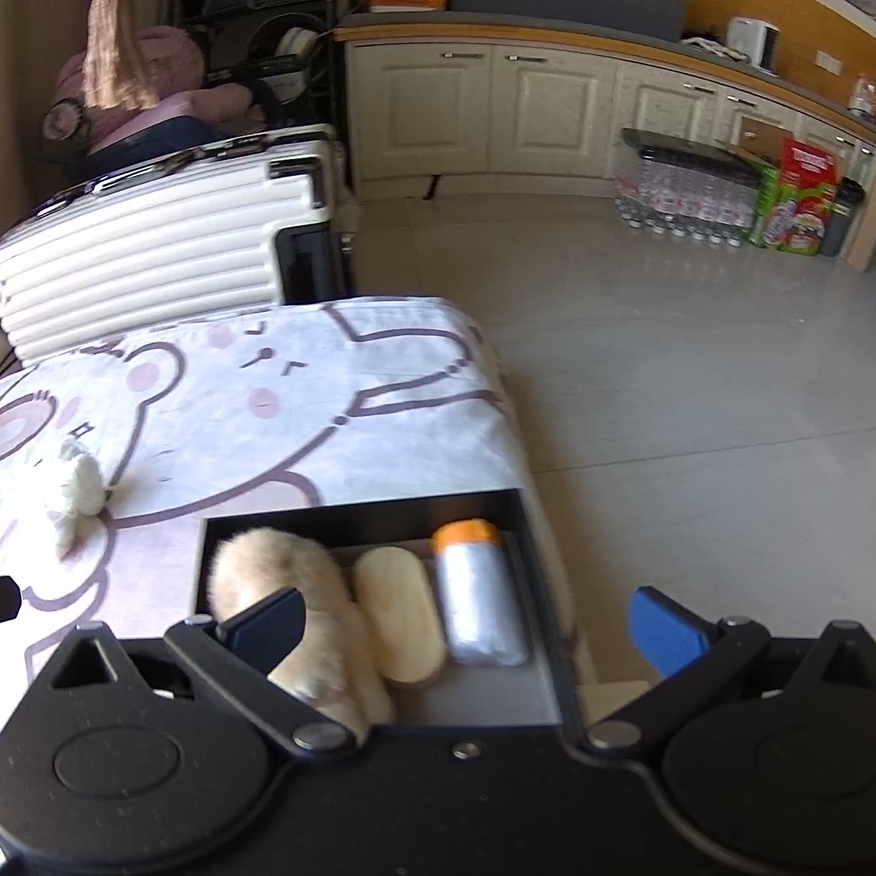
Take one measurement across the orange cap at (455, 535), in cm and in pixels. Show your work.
True size ≈ 4.2 cm
Edges: (432, 539), (496, 529)
Apparent size = sqrt((496 - 432)^2 + (539 - 529)^2) = 65 px
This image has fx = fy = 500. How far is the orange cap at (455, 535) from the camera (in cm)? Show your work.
Depth = focal length * true size / apparent size = 500 * 4.2 / 65 = 32.3 cm
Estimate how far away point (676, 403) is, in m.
0.73
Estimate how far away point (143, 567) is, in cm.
32.2
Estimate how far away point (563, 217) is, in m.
1.20
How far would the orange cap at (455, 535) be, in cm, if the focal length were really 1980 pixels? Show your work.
Depth = focal length * true size / apparent size = 1980 * 4.2 / 65 = 127.9 cm
